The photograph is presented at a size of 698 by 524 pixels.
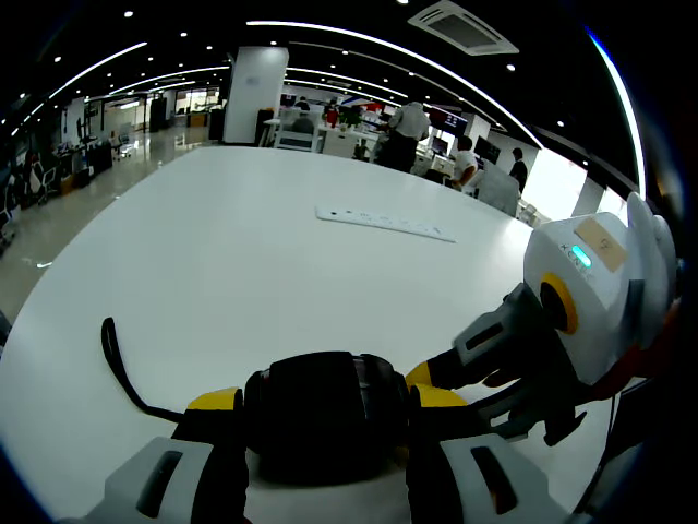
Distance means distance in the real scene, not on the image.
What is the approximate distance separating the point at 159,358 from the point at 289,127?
2.89 metres

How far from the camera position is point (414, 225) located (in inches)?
17.60

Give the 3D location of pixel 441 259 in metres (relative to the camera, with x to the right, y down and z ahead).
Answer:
(0.179, -0.027, 0.363)

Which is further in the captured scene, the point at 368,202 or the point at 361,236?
the point at 368,202

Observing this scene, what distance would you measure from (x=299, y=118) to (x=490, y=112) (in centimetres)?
542.5

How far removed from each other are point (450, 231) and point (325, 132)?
2.79 metres

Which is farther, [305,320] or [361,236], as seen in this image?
[361,236]

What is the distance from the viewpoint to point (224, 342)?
17.1 cm

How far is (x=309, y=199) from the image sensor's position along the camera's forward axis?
0.43 metres

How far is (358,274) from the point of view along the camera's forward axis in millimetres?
280

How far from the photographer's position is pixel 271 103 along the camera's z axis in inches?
149.49

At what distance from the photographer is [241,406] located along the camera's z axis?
0.09 m

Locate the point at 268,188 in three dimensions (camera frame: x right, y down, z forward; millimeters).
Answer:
(-134, -176, 435)

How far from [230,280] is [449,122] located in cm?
416.4

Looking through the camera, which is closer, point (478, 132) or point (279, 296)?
point (279, 296)

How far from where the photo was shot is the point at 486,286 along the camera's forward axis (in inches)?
13.21

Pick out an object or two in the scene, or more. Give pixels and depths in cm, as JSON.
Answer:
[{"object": "black tape measure", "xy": [326, 427], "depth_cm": 6.9}]

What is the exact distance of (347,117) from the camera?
111.17 inches
